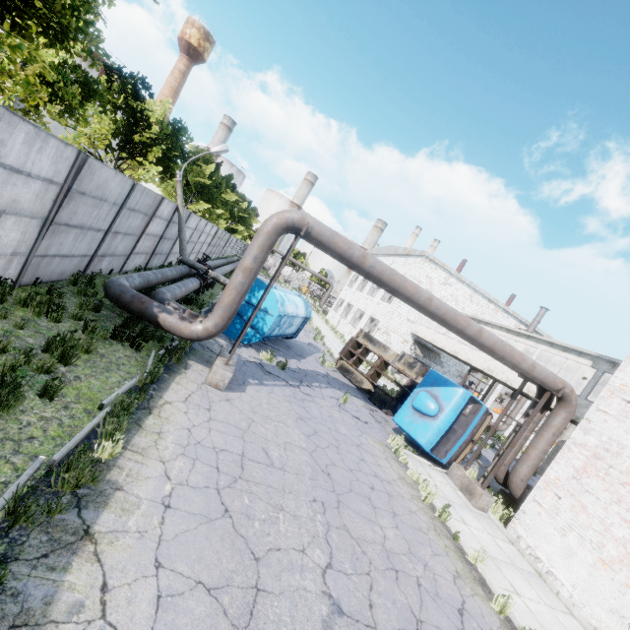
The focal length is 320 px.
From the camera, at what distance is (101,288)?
10.8 meters

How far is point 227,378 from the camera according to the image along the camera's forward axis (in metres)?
8.62

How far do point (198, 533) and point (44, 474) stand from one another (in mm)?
2131

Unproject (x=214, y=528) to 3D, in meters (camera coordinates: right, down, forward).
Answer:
(-1.50, 3.16, 4.67)

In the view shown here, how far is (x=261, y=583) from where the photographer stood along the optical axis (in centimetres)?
429

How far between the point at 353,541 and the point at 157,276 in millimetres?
9967

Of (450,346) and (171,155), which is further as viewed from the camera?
(450,346)

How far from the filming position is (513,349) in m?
10.1

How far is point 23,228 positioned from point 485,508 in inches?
617

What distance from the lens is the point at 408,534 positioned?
7.27 metres

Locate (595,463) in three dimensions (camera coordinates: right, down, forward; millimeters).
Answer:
(8210, 4343, 9234)

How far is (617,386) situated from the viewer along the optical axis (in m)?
9.68

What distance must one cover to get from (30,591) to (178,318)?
6.01 metres

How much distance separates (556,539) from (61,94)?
74.2 feet

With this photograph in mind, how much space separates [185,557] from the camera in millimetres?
4051

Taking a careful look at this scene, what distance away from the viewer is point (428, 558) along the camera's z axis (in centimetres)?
684

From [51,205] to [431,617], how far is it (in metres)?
11.5

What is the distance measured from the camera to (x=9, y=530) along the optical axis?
3305mm

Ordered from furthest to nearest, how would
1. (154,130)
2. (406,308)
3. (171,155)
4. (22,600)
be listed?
(406,308), (171,155), (154,130), (22,600)

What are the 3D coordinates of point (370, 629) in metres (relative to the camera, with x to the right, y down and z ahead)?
(0.80, 4.53, 4.54)

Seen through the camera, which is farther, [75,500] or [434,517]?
[434,517]

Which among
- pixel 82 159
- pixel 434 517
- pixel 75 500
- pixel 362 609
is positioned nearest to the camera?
pixel 75 500
